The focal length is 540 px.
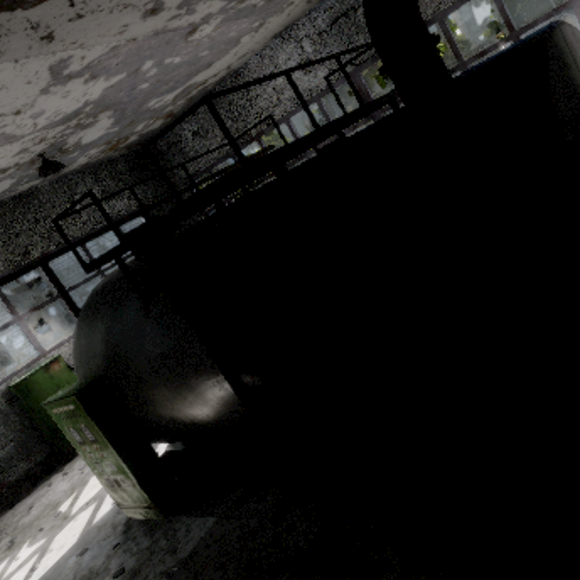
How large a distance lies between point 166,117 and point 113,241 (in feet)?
95.4

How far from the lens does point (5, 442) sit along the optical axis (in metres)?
15.2

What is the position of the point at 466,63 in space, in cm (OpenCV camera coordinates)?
(403, -518, 1138)

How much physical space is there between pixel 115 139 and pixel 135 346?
9514 millimetres

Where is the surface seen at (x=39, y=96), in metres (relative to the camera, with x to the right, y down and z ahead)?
(-4.22, -3.37, 9.66)

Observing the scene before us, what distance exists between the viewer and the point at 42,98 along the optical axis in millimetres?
9825

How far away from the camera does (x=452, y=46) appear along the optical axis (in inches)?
448

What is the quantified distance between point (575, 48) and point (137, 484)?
28.0 ft

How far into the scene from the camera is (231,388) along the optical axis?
7.10m

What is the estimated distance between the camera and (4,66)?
7.83 metres

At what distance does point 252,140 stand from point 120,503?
10431mm

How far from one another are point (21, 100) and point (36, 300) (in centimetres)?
3506

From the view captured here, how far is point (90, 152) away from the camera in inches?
631

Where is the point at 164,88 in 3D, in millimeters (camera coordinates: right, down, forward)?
(-2982, -4972, 13261)

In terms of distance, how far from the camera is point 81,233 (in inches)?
688

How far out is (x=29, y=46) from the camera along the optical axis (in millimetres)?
7582

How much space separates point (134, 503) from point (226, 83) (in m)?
11.3

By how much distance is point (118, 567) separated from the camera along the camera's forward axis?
8788 millimetres
